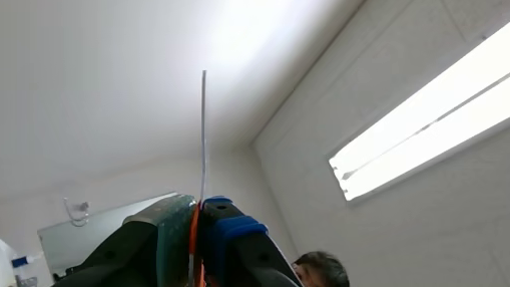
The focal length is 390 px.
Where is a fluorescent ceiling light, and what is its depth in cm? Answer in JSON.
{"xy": [502, 77], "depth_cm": 122.6}
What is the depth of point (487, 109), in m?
1.303
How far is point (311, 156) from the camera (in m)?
2.304
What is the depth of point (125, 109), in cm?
185.9
